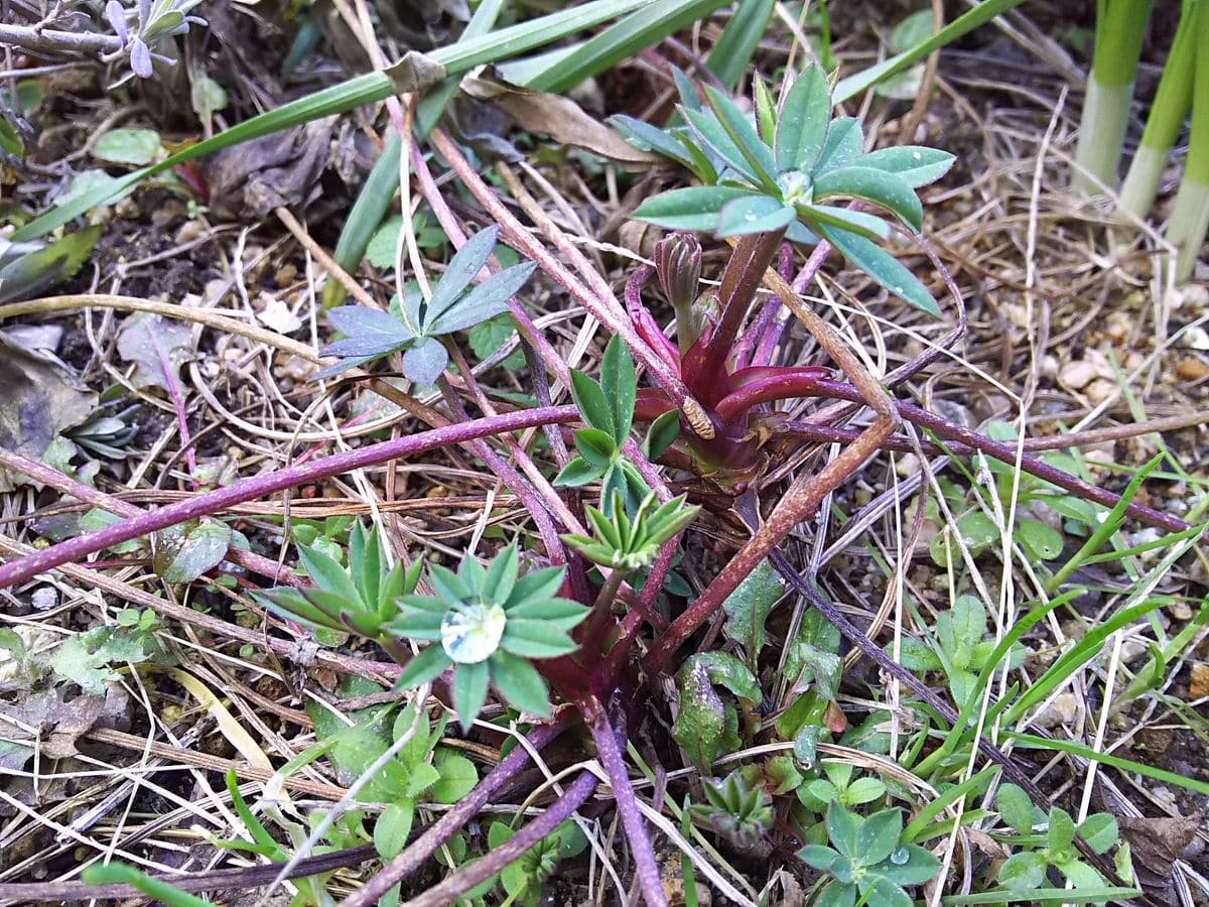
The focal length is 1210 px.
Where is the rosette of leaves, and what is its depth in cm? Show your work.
Pixel: (791, 176)
Opposite edges: (612, 119), (921, 216)
Apparent span = √((921 − 612)² + (216 − 119)²) = 324 px
Actual span ≈ 4.6 cm
Distance = focal length × actual span / apparent span = 1210 × 4.6 / 324 = 17.2 cm
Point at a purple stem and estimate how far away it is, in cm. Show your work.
Pixel: (764, 314)
Opposite edges: (740, 368), (792, 246)
Apparent span = √((792 − 740)² + (368 − 246)²) = 133 px
Actual span ≈ 2.4 cm
Distance = focal length × actual span / apparent span = 1210 × 2.4 / 133 = 21.8 cm
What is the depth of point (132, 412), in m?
0.239
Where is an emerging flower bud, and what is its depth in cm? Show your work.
Pixel: (678, 267)
Opposite edges: (677, 234), (681, 307)
Apparent span = √((681 − 677)² + (307 − 234)²) = 73 px
Actual span ≈ 1.2 cm
Distance = focal length × actual span / apparent span = 1210 × 1.2 / 73 = 19.9 cm
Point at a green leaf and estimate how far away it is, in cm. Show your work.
Pixel: (689, 207)
Opposite edges: (634, 217), (763, 196)
Apparent span = √((763 − 634)² + (217 − 196)²) = 131 px
Actual span ≈ 1.8 cm
Distance = focal length × actual span / apparent span = 1210 × 1.8 / 131 = 16.6 cm
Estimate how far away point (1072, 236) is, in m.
0.280
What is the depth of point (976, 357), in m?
0.257
